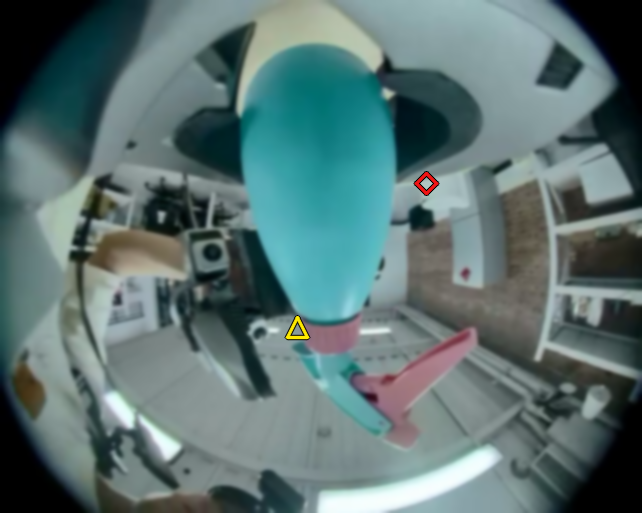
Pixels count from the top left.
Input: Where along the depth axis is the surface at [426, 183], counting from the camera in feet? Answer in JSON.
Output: {"estimate_ft": 1.4}
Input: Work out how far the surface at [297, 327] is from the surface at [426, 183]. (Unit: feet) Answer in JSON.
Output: {"estimate_ft": 13.8}
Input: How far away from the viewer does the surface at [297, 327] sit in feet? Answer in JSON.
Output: {"estimate_ft": 12.7}
